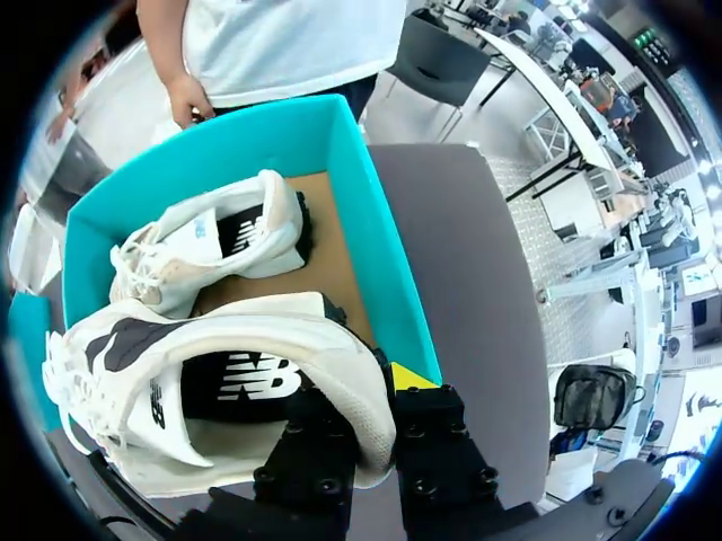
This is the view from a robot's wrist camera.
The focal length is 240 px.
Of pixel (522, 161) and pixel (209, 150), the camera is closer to pixel (209, 150).
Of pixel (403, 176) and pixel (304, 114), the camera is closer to pixel (304, 114).
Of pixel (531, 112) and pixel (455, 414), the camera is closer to pixel (455, 414).
